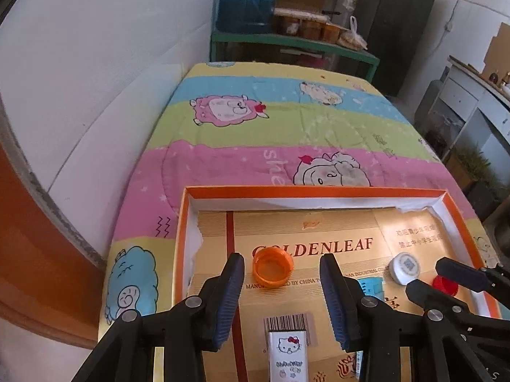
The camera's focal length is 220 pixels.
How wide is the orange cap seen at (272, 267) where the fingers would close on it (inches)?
1.2
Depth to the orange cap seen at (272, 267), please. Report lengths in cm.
16.4
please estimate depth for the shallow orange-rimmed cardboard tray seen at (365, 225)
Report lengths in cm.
21.6
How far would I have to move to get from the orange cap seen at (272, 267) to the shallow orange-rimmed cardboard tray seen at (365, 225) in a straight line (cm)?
10.7
